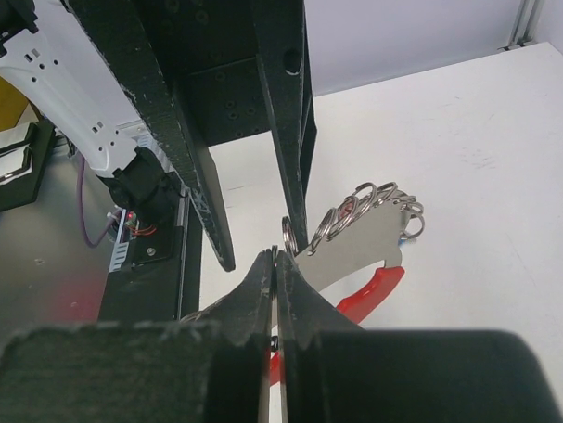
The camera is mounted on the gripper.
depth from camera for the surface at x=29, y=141 87.9 cm
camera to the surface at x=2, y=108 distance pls 99.8 cm
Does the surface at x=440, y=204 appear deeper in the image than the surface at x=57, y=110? yes
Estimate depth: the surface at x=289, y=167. 15.3 cm
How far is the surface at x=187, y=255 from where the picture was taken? 59.4 cm
